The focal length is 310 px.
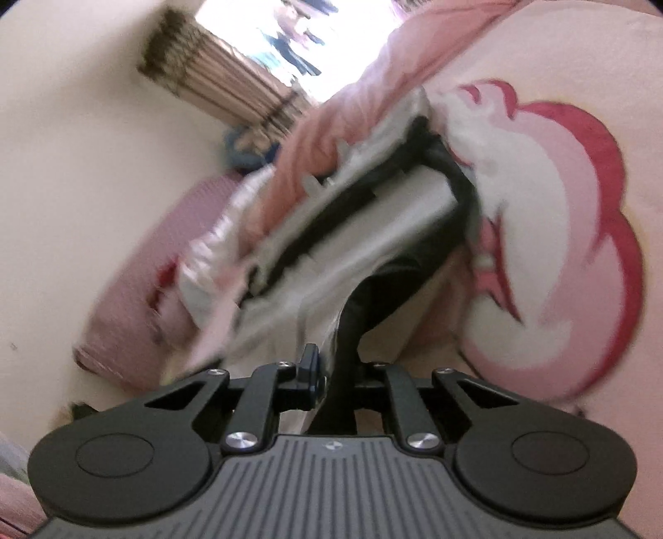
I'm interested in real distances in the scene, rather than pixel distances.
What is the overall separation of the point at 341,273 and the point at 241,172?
263.1 cm

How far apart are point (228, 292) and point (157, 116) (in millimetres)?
2535

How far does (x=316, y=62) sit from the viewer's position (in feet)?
9.617

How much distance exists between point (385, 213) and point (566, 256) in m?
0.251

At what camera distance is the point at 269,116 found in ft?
7.897

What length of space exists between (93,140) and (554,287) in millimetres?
2962

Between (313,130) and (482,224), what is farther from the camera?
(313,130)

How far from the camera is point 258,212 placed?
1067 mm

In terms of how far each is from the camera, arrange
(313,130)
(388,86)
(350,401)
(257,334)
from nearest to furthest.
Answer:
1. (350,401)
2. (257,334)
3. (388,86)
4. (313,130)

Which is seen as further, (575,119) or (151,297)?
(151,297)

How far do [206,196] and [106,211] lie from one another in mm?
808

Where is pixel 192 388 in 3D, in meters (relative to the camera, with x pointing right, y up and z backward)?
(-0.040, -0.031, -0.078)

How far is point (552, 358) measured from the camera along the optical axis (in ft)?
0.405

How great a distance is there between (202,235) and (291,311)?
1.742 meters

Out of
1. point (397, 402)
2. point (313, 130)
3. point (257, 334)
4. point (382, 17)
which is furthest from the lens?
point (382, 17)

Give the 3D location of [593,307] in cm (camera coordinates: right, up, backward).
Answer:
(13.3, -1.5, -11.6)

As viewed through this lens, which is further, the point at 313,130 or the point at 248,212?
the point at 248,212

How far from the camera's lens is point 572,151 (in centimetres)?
16.9

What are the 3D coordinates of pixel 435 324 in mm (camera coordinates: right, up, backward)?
(70, -32, -205)

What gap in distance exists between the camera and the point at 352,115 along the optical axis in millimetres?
844

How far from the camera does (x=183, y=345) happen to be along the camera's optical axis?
1190 millimetres

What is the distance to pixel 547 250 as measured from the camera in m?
0.158

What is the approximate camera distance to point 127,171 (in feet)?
6.563
